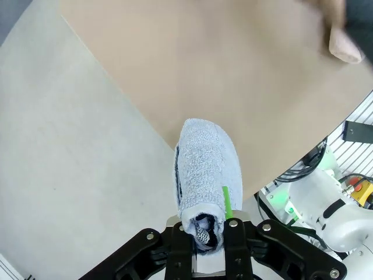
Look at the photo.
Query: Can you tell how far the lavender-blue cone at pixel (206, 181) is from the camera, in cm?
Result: 13 centimeters
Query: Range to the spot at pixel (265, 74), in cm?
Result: 35 centimeters
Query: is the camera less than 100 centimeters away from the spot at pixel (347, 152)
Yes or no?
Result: yes
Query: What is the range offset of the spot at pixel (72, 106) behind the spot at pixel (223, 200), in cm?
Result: 113 centimeters
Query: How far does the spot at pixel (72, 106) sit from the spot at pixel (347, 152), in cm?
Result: 148 centimeters
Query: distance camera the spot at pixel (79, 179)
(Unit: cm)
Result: 140 centimeters
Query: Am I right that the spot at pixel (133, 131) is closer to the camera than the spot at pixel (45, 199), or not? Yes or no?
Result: yes
